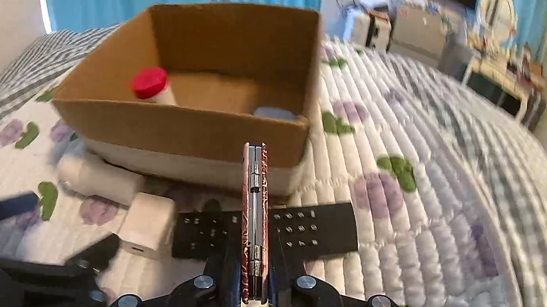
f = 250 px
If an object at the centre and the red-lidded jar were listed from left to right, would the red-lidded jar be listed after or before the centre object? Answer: Before.
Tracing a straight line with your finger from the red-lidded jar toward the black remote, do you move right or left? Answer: Right.
